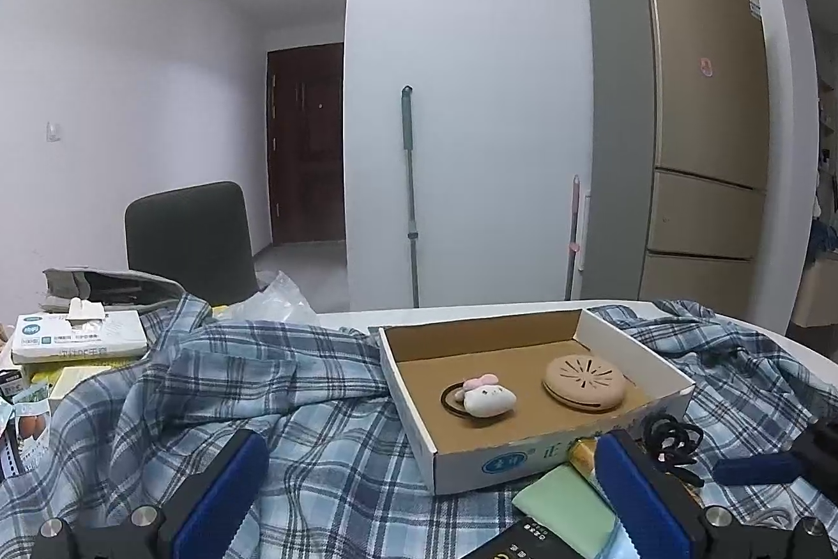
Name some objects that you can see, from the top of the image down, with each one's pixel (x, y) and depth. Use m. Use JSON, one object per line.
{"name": "dark office chair", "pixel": [197, 238], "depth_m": 0.883}
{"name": "clear plastic bag", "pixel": [282, 300], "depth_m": 0.423}
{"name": "round beige case", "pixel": [588, 382], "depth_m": 0.339}
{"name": "black coiled cable", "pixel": [672, 442], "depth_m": 0.262}
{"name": "shallow cardboard box", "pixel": [453, 454], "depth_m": 0.221}

